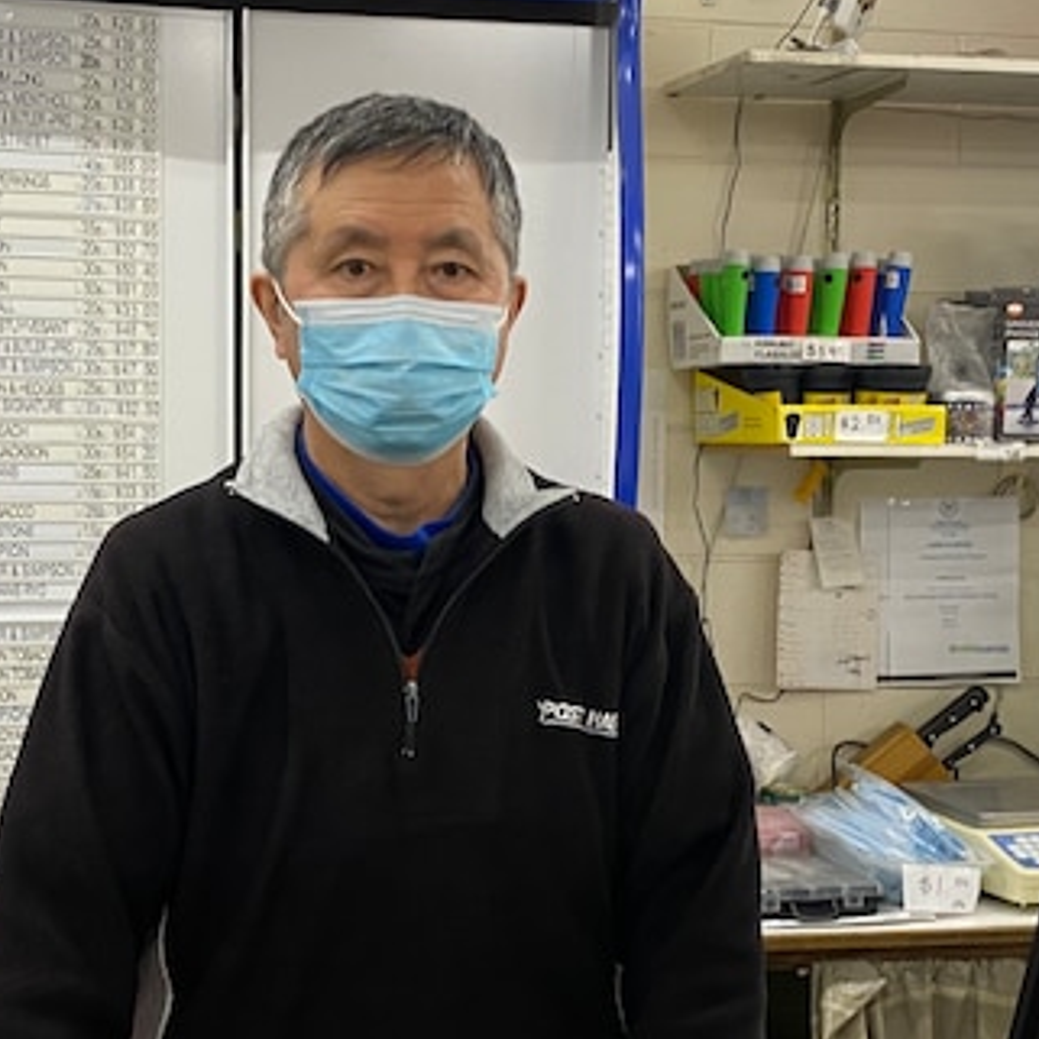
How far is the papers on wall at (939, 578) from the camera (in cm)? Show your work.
Opposite edges: (940, 497), (940, 684)
Actual size: about 34.2 cm
Apparent size = 684 - 497 = 187 px
Focal length: about 1950 px
Depth = focal length * actual size / apparent size = 1950 * 34.2 / 187 = 356.6 cm
